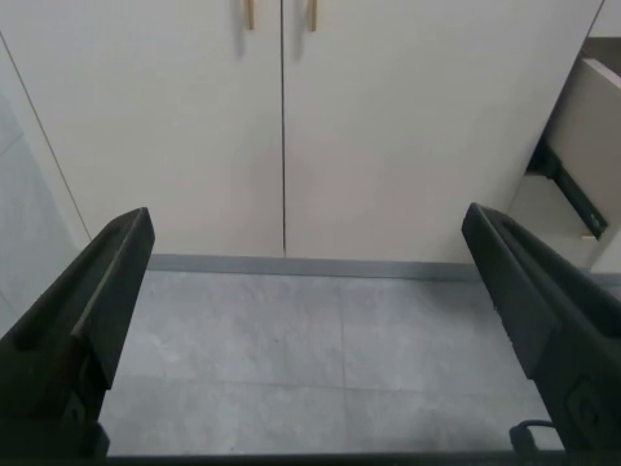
i need the depth for the drawer at (617,117)
A rough figure will do.
0.56 m

distance camera the surface at (176,404)
A rough figure will do.
0.75 m

So how much further back is the surface at (281,423) than the surface at (439,29), then? A rough figure will do.
0.16 m

How far is the surface at (290,47) from me, looking through this camera? A rough figure will do.
0.59 m

is the surface at (202,42) further away than 0.96 m from cam
Return a boolean.
False

Could you tell me how far apart the drawer at (617,117) and the surface at (290,47) really are? A rough figure will do.
0.43 m

